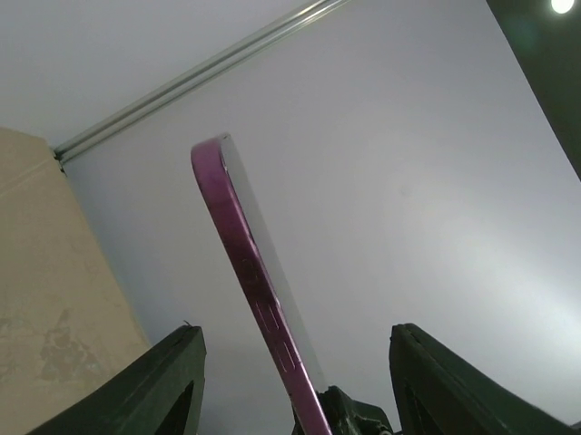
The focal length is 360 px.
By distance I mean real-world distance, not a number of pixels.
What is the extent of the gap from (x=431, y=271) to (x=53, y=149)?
33.18 inches

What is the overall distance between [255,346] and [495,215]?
574 millimetres

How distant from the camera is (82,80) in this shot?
0.61 metres

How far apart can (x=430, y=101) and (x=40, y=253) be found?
0.77 meters

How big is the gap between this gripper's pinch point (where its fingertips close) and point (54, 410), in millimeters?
513

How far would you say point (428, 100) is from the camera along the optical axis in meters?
0.74

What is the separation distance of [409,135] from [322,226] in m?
0.26

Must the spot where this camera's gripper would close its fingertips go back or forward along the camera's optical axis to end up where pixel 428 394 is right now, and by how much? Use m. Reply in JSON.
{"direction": "back", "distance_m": 0.024}

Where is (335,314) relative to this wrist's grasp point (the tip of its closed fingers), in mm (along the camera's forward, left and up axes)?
(652, -91, -169)

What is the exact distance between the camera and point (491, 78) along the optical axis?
0.73 metres

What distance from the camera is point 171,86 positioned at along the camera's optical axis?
748 mm

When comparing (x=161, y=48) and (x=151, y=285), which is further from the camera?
(x=151, y=285)

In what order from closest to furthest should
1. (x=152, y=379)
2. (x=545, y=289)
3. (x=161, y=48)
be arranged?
(x=152, y=379), (x=161, y=48), (x=545, y=289)

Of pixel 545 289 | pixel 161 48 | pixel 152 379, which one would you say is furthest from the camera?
pixel 545 289

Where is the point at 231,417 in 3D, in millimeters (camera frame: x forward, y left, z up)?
(761, 129, -430)

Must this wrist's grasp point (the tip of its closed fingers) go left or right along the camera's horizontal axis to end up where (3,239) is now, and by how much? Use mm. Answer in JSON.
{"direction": "left", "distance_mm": 416}

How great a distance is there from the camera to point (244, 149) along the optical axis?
29.91 inches

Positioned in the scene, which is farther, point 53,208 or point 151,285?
point 151,285

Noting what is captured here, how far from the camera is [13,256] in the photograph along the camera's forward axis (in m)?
0.51

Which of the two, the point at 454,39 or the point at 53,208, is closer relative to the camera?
the point at 53,208

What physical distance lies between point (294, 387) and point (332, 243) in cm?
64.5

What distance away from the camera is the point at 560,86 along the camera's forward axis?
163.5 centimetres

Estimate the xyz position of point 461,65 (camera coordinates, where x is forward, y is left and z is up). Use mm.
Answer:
(734, -355, 320)

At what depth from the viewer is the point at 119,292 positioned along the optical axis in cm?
69.5

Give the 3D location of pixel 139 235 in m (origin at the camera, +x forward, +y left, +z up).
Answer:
(0.770, 0.332, -0.036)

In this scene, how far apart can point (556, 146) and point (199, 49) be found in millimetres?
751

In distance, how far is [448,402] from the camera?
0.06 m
